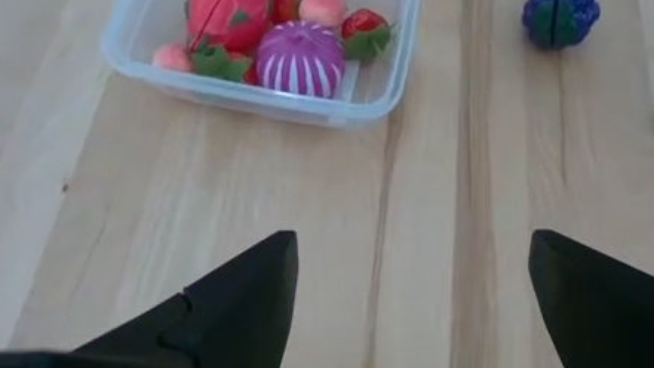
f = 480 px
What's the depth to the point at (310, 80) (centimeters)? Roughly is fine. Use a full sentence.
Answer:
The point at (310, 80) lies at roughly 28cm from the camera.
What's the depth to the striped magenta fruit at (301, 58) (centimeters)? Roughly is fine. Use a full sentence.
Answer:
The striped magenta fruit at (301, 58) lies at roughly 28cm from the camera.
What's the depth to the point at (510, 281) (centimeters)? Roughly is fine. Use a full sentence.
Answer:
The point at (510, 281) lies at roughly 28cm from the camera.
What's the depth to the point at (138, 255) (centimeters)? Roughly is fine. Use a full sentence.
Answer:
The point at (138, 255) lies at roughly 29cm from the camera.
What's the depth to the point at (555, 171) (centimeters)? Roughly is fine. Use a full sentence.
Answer:
The point at (555, 171) lies at roughly 30cm from the camera.
What's the depth to the point at (113, 260) (centimeters)? Roughly is fine. Use a full sentence.
Answer:
The point at (113, 260) lies at roughly 29cm from the camera.
Compute the depth of the point at (343, 79) in camera coordinates. Use centimeters. Roughly is fine. Use a full sentence.
Answer:
Seen from the camera, the point at (343, 79) lies at a depth of 32cm.
